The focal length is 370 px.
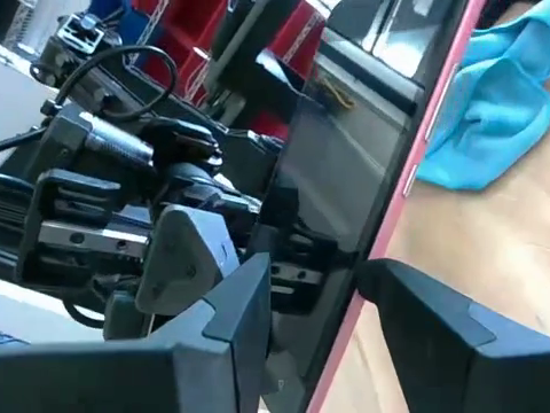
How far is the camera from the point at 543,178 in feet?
0.940

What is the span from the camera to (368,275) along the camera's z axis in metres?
0.106

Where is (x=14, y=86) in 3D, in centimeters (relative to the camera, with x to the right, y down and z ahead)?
(-193.5, -89.1, 288.0)

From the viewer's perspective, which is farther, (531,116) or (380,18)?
(531,116)

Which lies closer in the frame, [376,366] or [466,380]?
[466,380]

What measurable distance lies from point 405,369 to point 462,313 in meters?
0.024

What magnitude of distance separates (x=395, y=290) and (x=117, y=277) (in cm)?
15.2

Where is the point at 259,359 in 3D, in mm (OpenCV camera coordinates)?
(-3, 35, 85)

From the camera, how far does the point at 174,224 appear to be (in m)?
0.169

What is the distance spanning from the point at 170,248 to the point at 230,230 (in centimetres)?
5.4

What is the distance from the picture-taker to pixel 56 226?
0.176 meters

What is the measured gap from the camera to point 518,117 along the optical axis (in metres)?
0.314

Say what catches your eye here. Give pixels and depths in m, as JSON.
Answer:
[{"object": "cloth", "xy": [502, 88], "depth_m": 0.327}]

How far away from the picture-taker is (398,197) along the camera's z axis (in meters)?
0.105

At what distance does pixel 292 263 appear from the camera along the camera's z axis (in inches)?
5.34

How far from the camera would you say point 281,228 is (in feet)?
0.497

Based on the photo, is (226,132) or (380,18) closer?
(380,18)

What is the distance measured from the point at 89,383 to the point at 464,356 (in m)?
0.055
